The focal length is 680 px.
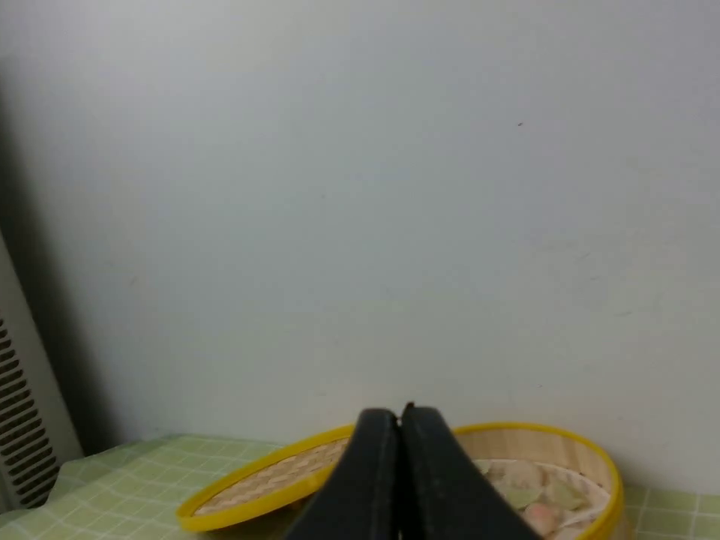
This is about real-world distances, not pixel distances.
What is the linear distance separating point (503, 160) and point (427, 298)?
0.189m

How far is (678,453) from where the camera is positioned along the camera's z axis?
2.213 feet

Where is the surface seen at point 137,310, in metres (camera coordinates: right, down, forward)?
(-0.355, 0.066, 1.097)

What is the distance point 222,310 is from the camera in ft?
3.247

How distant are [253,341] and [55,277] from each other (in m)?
0.442

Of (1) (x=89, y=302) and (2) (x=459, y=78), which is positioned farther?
(1) (x=89, y=302)

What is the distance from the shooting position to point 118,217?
1047 millimetres

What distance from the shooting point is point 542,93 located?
2.112 ft

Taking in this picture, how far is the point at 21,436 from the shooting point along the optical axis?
1.093 metres

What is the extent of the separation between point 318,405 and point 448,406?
212 mm

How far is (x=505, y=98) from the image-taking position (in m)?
0.665

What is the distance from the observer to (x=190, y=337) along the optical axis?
1.050 metres

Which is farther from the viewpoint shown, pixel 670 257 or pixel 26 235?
pixel 26 235

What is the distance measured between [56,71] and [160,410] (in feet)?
1.836

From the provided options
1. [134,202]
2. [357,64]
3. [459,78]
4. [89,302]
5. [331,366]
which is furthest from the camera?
[89,302]

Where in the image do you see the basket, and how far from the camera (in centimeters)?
(558,450), 72.5 centimeters

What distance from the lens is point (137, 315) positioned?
3.611ft

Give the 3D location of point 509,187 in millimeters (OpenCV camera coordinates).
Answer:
(152, -84, 691)
